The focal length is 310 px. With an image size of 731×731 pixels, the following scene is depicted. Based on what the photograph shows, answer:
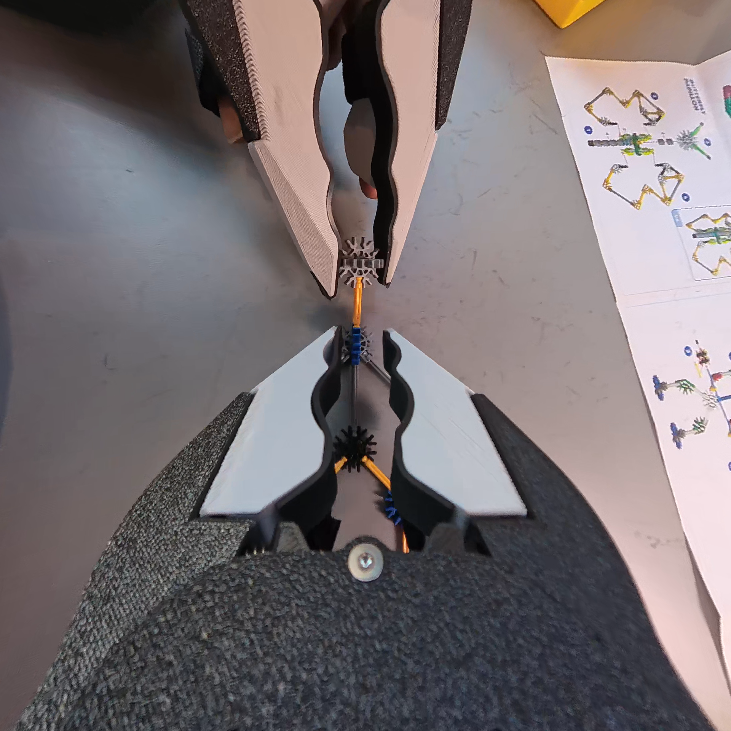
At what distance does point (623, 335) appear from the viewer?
7.80 inches

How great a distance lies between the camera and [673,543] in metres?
0.18

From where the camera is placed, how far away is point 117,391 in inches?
5.54

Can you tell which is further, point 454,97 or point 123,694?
point 454,97

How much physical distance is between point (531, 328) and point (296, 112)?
0.16 metres

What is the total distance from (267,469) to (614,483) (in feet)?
0.67

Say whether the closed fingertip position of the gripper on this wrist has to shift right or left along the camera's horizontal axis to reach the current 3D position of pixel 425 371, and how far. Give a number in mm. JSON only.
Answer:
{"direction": "right", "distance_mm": 21}

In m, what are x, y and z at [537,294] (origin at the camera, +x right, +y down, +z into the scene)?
(0.107, -0.044, 0.191)

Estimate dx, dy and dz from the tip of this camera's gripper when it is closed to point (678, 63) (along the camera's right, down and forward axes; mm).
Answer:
(254, -231, 96)

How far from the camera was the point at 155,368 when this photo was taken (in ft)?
0.48

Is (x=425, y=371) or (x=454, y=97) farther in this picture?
(x=454, y=97)

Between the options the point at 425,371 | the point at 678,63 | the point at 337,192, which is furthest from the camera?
the point at 678,63

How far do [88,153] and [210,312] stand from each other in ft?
0.33

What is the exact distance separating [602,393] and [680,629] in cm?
13.6

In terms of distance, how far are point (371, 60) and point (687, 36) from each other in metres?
0.35

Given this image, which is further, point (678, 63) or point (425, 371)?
point (678, 63)

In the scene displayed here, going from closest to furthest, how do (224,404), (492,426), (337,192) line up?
(492,426), (224,404), (337,192)

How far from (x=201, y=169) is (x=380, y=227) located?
10.7 cm

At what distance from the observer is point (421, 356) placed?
4.51 inches

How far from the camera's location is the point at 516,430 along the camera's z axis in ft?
0.27

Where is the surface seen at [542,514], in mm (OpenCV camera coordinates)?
(37, 31, 63)

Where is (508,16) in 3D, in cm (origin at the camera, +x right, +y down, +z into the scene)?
(10.4, -25.4, 22.3)

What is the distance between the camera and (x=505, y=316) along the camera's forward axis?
185 millimetres

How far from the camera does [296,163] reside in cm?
10.5

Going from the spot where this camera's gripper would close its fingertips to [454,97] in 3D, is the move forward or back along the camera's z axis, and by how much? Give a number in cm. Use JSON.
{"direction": "forward", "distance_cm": 5.0}

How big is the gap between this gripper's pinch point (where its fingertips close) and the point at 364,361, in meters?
0.02

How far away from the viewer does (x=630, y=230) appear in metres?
0.21
